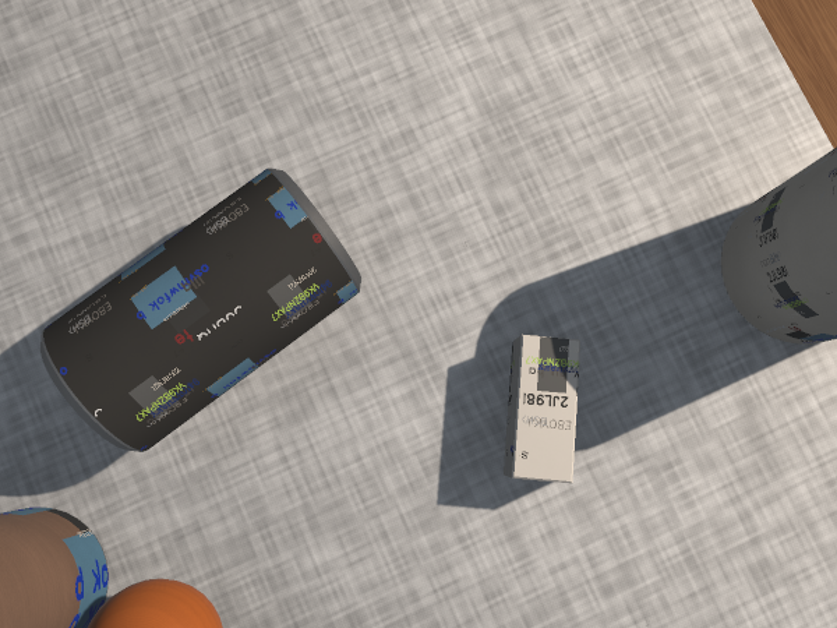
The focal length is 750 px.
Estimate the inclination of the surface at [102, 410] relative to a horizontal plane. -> 29 deg.
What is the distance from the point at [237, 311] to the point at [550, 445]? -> 14.2 cm.
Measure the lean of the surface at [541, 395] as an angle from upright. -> 90 deg.
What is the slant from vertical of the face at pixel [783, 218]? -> 0 deg.
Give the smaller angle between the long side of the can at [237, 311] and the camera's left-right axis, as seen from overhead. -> 37 deg.
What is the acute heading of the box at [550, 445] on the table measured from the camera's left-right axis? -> 85 deg.
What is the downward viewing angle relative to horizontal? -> 81 deg.
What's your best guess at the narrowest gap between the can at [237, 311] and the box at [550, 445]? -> 7.3 cm.
